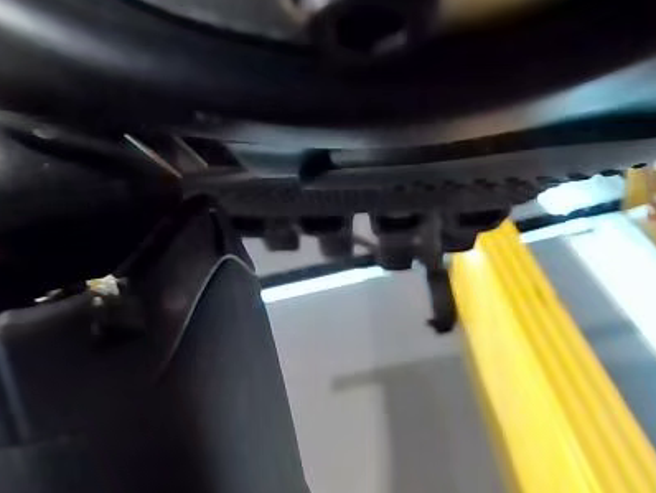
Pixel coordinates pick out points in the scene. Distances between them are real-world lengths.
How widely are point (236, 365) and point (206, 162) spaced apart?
0.097ft

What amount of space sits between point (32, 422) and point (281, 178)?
0.045m

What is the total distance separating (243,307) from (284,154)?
0.081 feet

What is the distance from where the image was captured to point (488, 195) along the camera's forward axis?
8.2cm

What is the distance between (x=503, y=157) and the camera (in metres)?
0.071

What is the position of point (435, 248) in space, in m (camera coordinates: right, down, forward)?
(0.023, 0.001, 0.108)

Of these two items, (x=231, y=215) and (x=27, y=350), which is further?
(x=231, y=215)

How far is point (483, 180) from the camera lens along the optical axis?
77 millimetres

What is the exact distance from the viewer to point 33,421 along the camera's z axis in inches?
1.96

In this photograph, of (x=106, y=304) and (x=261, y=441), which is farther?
(x=261, y=441)

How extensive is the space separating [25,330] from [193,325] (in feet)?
0.062

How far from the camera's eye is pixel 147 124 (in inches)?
2.44

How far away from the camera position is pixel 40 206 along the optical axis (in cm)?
6.7

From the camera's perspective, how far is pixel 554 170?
76 mm

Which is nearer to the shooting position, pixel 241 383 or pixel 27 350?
pixel 27 350

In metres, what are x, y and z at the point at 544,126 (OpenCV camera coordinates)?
(0.028, -0.015, 0.067)

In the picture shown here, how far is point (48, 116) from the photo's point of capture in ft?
0.202

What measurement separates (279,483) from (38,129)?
0.063 meters

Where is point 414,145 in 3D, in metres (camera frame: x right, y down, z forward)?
(0.012, -0.014, 0.071)

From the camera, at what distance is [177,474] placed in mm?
58
